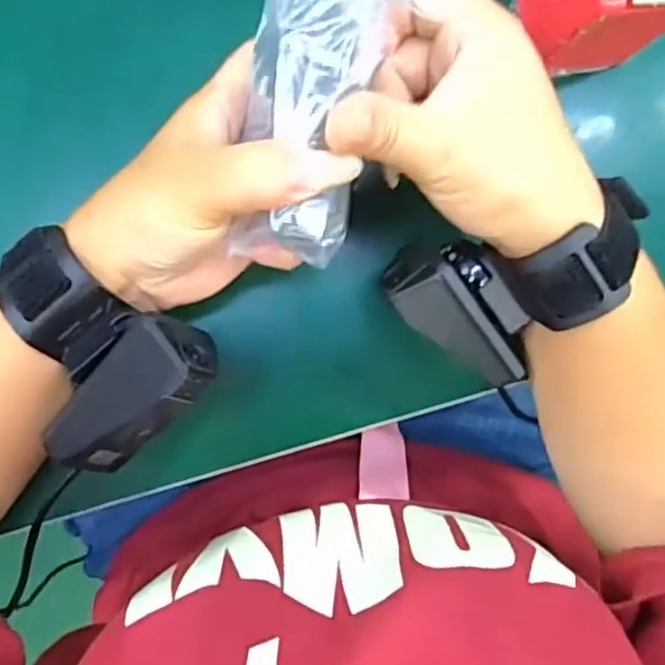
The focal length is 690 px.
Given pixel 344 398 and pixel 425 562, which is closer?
pixel 425 562

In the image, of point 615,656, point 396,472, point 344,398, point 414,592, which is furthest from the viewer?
point 396,472

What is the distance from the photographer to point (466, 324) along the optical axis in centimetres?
28.3

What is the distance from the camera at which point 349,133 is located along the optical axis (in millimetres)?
206

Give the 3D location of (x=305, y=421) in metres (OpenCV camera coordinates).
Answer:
(-0.013, 0.042, 0.340)

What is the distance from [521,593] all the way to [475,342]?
95mm

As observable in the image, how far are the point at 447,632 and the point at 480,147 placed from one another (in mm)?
169

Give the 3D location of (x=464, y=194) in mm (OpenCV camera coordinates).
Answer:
(44, -47, 233)

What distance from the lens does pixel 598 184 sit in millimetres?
261

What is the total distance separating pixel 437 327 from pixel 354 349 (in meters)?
0.065

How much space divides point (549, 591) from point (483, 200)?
0.486 feet

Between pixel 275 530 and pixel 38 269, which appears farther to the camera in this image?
pixel 275 530

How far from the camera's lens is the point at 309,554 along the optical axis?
0.296 m

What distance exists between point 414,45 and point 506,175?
0.059 meters

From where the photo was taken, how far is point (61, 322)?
249 millimetres

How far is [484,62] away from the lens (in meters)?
0.226

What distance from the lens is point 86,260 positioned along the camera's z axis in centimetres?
24.6

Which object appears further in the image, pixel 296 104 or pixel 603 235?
pixel 603 235

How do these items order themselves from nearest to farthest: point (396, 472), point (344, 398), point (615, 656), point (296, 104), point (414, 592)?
1. point (296, 104)
2. point (615, 656)
3. point (414, 592)
4. point (344, 398)
5. point (396, 472)

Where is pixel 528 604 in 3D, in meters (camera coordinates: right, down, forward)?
(0.071, 0.098, 0.263)

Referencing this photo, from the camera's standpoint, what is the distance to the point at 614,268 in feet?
0.806

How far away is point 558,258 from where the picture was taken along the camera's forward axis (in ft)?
0.810

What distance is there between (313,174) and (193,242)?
0.165 feet
